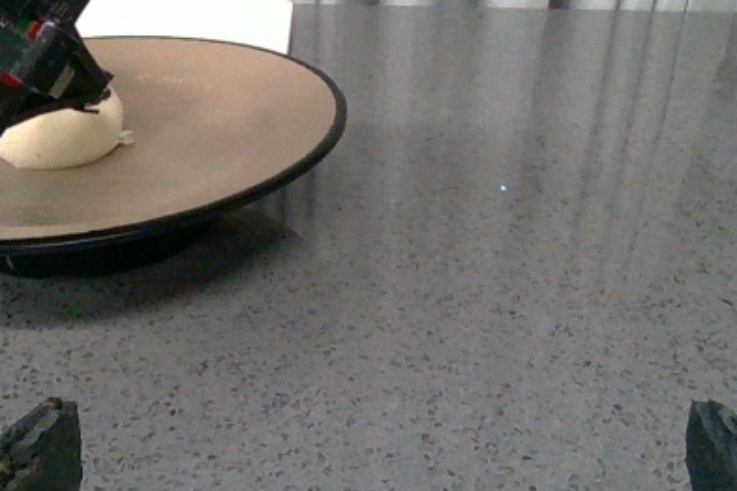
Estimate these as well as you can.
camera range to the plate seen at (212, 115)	36 centimeters
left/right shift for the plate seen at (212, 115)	left by 5 centimeters
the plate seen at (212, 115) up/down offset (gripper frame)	down by 5 centimeters
